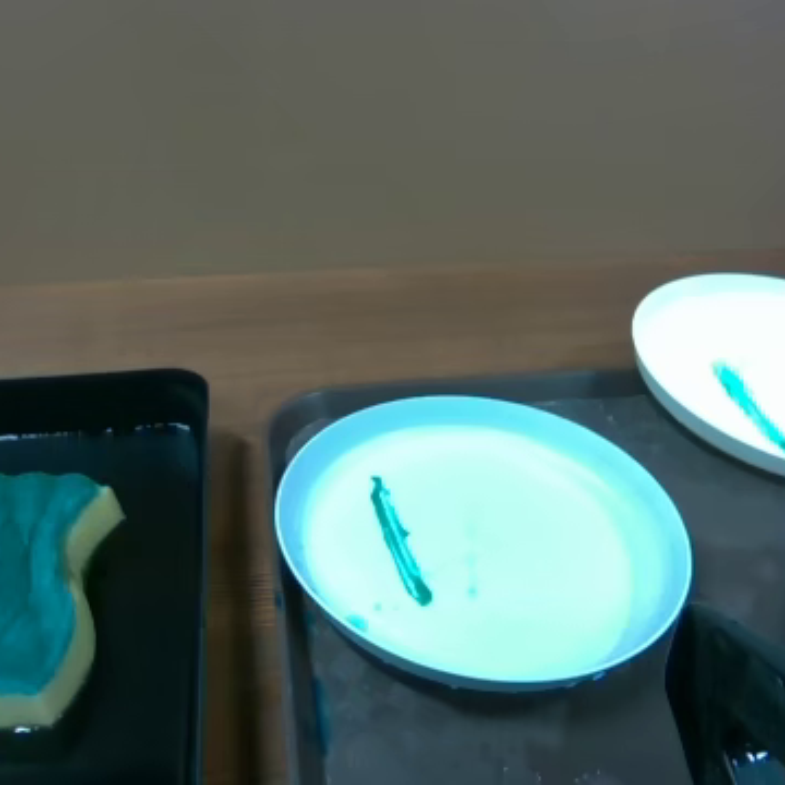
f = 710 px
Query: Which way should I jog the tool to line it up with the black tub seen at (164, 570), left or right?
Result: Pretty sure it's left.
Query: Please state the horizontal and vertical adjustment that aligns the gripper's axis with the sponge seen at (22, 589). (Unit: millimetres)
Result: The sideways and vertical offset from the gripper's axis to the sponge seen at (22, 589) is 117 millimetres to the left and 120 millimetres down.
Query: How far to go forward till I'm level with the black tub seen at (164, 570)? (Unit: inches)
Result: The black tub seen at (164, 570) is 7.4 inches ahead.
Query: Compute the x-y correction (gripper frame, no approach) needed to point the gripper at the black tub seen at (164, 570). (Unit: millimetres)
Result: The in-plane displacement from the gripper axis to the black tub seen at (164, 570) amounts to 71 millimetres to the left and 144 millimetres down.
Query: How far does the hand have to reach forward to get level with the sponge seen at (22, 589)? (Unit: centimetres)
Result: Approximately 14.5 centimetres.
